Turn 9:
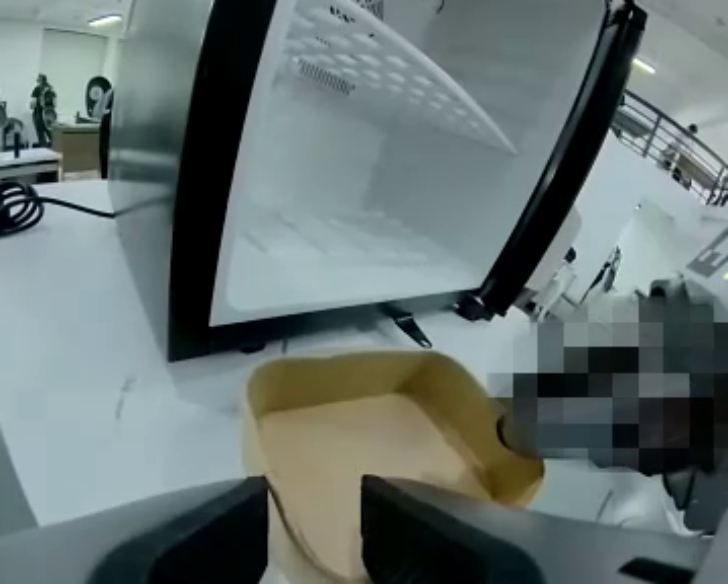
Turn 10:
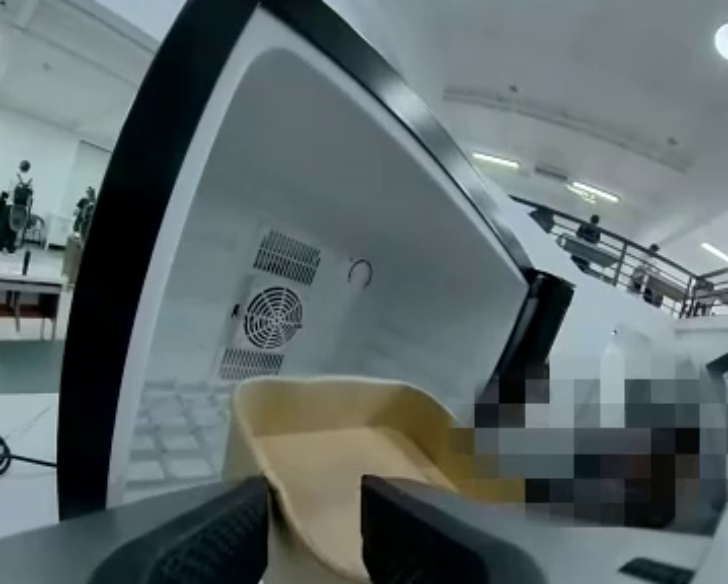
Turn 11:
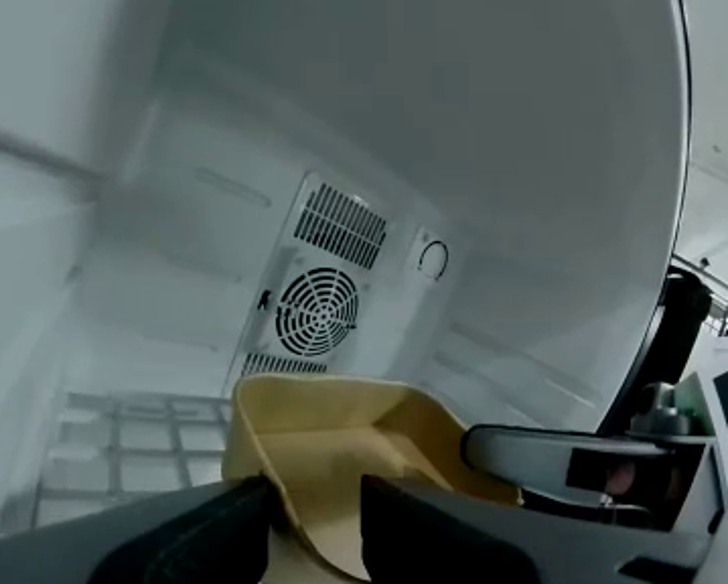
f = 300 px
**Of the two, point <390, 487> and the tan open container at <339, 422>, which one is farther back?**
the tan open container at <339, 422>

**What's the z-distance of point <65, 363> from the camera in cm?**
about 12.8 centimetres

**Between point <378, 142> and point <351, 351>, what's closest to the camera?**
point <378, 142>

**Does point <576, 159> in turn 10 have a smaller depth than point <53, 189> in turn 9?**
no

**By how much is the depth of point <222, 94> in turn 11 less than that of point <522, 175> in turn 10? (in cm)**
551.2 centimetres

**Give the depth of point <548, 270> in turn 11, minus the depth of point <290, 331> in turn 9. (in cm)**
10.2 centimetres

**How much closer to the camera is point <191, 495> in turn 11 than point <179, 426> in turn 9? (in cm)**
6.6 centimetres

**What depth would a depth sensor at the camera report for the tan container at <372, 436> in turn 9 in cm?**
about 15.6 centimetres

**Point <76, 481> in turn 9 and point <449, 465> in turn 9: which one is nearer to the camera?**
point <76, 481> in turn 9

